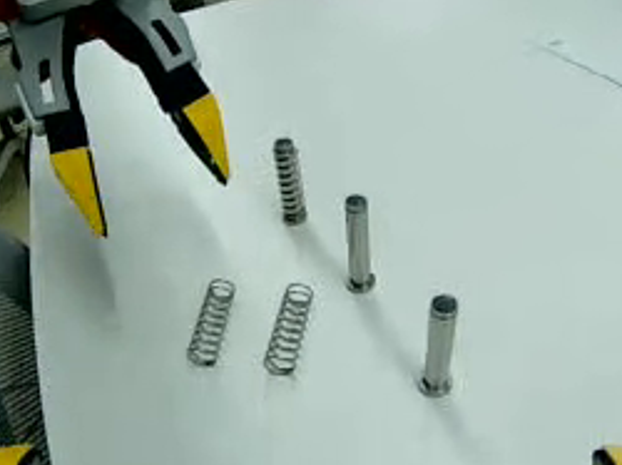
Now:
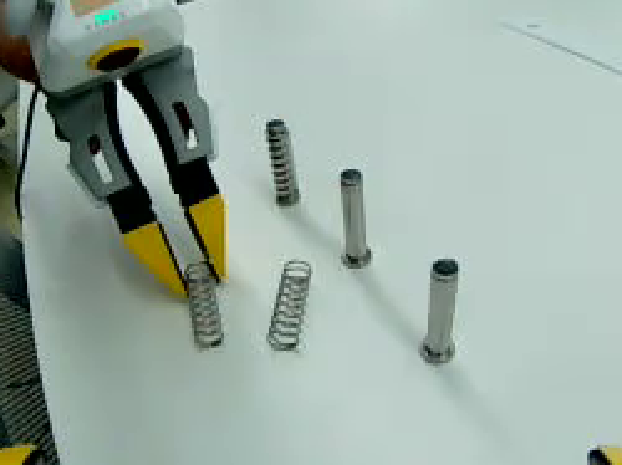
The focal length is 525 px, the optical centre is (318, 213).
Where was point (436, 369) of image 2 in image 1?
[433, 402]
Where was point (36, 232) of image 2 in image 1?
[43, 238]
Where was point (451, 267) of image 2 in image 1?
[450, 304]
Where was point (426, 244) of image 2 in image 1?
[431, 271]
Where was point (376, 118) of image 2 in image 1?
[389, 135]
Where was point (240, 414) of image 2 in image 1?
[232, 437]
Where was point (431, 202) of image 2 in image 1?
[439, 227]
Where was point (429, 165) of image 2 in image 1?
[439, 187]
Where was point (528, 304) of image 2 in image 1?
[530, 338]
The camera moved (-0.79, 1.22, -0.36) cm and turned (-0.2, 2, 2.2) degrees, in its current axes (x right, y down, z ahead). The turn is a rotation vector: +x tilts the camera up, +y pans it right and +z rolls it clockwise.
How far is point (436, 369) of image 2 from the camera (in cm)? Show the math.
Match in image 1: (433, 402)
Lens distortion: too large to triangulate
Depth by eye ≈ 24.2 cm
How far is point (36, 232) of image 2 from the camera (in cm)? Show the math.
Match in image 1: (43, 238)
Lens distortion: too large to triangulate
Depth by eye ≈ 36.6 cm
